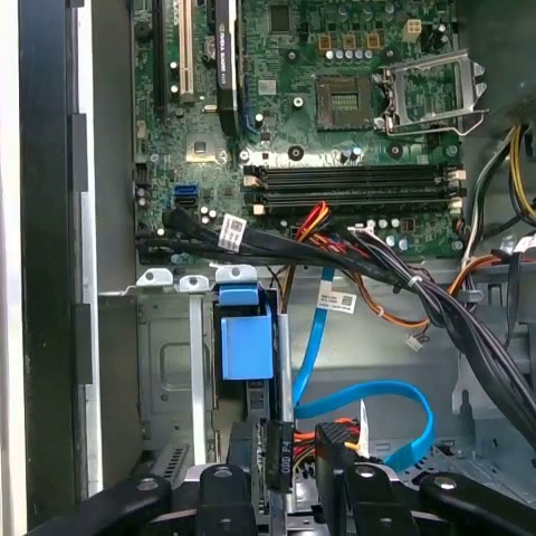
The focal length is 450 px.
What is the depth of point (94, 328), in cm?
17.6
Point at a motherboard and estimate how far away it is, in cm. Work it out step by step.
Position in the image: (276, 106)
Endpoints: (135, 128), (459, 128)
Size in pixels = 459 - 135 = 324 px
True size ~ 23.5 cm
Depth = focal length * true size / size in pixels = 450 * 23.5 / 324 = 32.6 cm
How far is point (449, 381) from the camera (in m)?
0.343
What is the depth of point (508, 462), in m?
0.291
